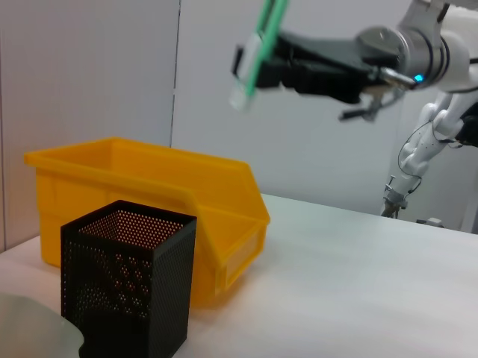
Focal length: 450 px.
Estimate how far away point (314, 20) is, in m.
0.76
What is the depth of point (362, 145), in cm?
79.2
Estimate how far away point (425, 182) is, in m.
2.45
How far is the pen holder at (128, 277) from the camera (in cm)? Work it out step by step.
Actual size: about 9.7 cm
Edge pixels: (60, 279), (191, 279)
Apparent size = 191 - 60 = 131 px
Distance from the camera = focal length * actual size / apparent size = 450 * 9.7 / 131 = 33.3 cm
